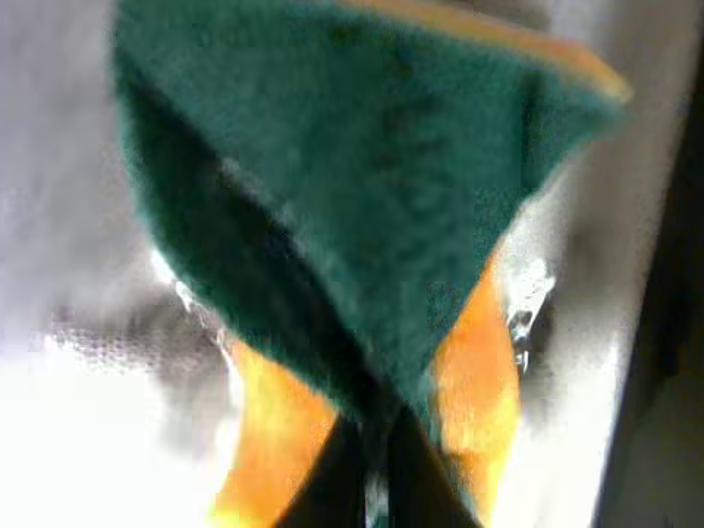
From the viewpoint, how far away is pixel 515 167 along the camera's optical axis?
8.9cm

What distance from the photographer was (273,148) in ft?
0.284

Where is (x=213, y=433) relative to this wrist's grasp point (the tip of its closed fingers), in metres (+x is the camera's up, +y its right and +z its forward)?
(-0.006, -0.037, 0.017)

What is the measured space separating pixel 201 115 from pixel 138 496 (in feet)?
0.304

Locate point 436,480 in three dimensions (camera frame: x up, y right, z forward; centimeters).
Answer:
(-3.0, 1.2, 6.4)

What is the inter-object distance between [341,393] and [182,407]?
0.042 metres

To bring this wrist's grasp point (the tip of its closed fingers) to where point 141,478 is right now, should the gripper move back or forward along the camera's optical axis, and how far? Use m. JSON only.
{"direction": "forward", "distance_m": 0.022}

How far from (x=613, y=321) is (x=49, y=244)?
12.2 cm

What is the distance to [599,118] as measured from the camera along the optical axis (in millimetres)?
91

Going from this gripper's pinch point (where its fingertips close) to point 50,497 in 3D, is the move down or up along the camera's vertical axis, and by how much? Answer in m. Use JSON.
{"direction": "down", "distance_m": 0.022}

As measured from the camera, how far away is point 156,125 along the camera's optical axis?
0.088 m

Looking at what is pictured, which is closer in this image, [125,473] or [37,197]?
[37,197]

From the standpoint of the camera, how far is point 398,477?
0.066 metres

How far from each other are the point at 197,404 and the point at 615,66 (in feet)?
0.371

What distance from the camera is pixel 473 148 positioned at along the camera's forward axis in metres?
0.084

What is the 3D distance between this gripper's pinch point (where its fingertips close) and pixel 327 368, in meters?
0.017

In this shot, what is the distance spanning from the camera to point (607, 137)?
0.094m

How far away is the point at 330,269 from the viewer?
88 millimetres

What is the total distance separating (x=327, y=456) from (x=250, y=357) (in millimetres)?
33

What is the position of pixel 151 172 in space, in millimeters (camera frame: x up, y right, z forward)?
(17, -37, 90)

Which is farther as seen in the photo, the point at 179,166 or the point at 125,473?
the point at 125,473

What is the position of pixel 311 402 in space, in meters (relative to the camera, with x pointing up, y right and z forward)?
(-0.027, -0.008, 0.093)

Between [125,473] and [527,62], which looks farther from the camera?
[125,473]

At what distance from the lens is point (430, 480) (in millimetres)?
64
